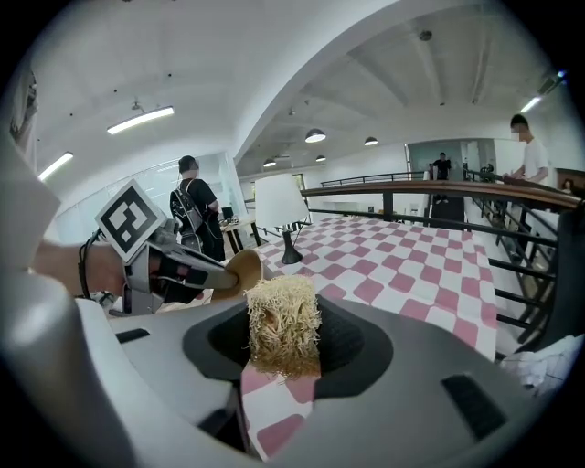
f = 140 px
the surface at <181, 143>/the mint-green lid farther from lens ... no mint-green lid in this image
